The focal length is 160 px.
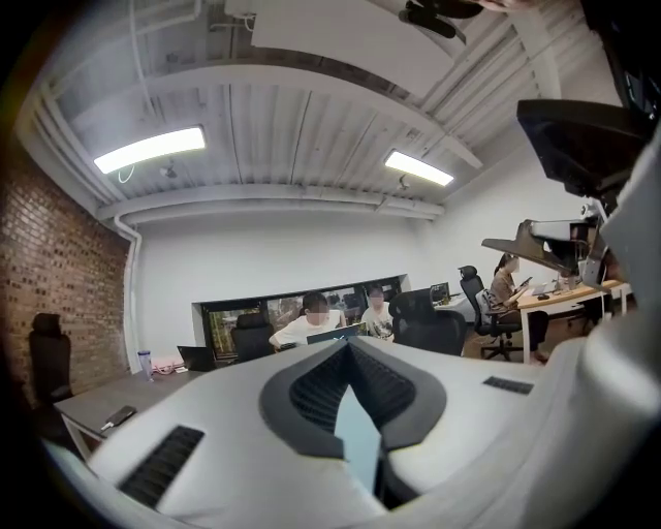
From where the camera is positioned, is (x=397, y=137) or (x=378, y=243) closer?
(x=397, y=137)

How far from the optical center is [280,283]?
80.86 inches

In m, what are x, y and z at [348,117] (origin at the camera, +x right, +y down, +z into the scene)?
(0.145, -1.490, 1.262)

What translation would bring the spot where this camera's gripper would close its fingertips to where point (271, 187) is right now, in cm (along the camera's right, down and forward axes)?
(-73.3, -89.9, 150.0)

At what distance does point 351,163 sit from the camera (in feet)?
6.357

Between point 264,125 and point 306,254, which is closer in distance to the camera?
point 264,125

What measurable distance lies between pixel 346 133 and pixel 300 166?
28.57 inches

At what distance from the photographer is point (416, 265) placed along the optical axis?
2.936 m

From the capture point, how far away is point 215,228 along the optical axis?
1887mm

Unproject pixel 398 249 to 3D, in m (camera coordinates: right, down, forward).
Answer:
(1.232, -0.228, 2.880)

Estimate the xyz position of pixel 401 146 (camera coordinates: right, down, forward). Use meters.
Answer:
(0.880, -1.521, 1.684)

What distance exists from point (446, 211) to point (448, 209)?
0.057 m

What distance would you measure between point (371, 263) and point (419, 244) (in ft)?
4.448

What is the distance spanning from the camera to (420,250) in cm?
309.0

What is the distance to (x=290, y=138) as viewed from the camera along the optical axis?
1412 millimetres

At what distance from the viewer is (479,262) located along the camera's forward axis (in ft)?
6.877

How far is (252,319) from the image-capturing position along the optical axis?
64.53 inches

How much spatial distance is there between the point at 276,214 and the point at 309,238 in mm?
632

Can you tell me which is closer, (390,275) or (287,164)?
(287,164)

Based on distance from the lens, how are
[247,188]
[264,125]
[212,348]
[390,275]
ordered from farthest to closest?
[390,275]
[212,348]
[247,188]
[264,125]

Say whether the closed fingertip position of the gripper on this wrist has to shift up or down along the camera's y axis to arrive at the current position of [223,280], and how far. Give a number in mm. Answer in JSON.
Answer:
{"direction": "down", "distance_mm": 202}

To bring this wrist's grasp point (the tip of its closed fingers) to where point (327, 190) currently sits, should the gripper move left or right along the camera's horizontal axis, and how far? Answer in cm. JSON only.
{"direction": "left", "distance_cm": 8.8}

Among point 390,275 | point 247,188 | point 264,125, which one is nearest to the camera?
point 264,125

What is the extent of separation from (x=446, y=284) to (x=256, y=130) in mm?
3178

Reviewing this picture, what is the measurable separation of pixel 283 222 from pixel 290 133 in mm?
1230

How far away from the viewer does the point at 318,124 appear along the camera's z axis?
1.306m

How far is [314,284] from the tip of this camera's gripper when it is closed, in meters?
2.144
